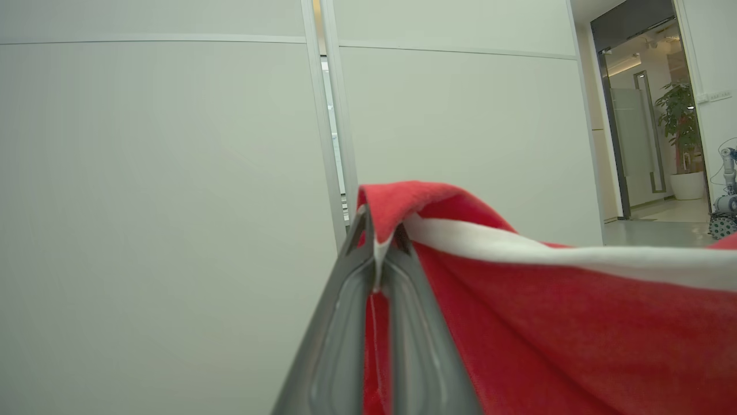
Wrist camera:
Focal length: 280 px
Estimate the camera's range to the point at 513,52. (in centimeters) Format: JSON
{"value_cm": 106.5}
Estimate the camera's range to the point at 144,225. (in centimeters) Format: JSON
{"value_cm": 59.5}
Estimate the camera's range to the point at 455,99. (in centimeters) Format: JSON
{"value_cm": 95.2}
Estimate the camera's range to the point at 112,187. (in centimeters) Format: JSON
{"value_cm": 57.3}
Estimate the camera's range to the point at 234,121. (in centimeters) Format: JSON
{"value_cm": 67.5}
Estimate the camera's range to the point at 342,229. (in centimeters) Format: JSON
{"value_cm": 76.6}
